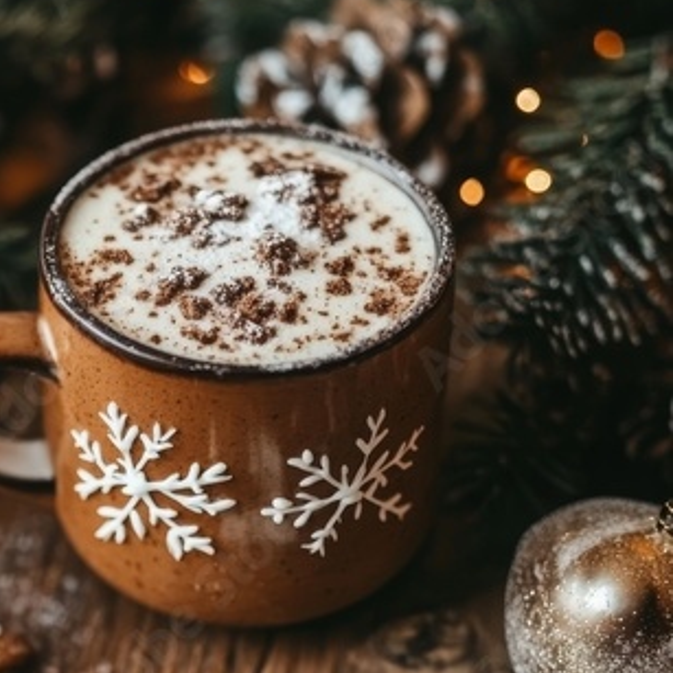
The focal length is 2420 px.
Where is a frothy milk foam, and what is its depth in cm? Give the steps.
Position in the image: (246, 251)
Edge pixels: (62, 242), (435, 255)
Size in pixels = sqrt((435 - 62)^2 + (255 - 242)^2) = 373 px
True size: about 7.9 cm
Depth = focal length * true size / size in pixels = 2420 * 7.9 / 373 = 51.3 cm
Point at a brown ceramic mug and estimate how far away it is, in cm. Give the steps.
Position in the image: (224, 371)
Edge pixels: (71, 542), (400, 169)
Size in pixels = sqrt((400 - 71)^2 + (542 - 169)^2) = 497 px
True size: about 10.5 cm
Depth = focal length * true size / size in pixels = 2420 * 10.5 / 497 = 51.1 cm
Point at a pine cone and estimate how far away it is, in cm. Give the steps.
Position in the image: (373, 77)
Edge pixels: (244, 60), (483, 95)
Size in pixels = sqrt((483 - 244)^2 + (95 - 60)^2) = 242 px
True size: about 6.0 cm
Depth = focal length * true size / size in pixels = 2420 * 6.0 / 242 = 60.0 cm
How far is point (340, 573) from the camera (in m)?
0.528
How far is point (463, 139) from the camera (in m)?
0.602
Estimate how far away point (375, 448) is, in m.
0.506
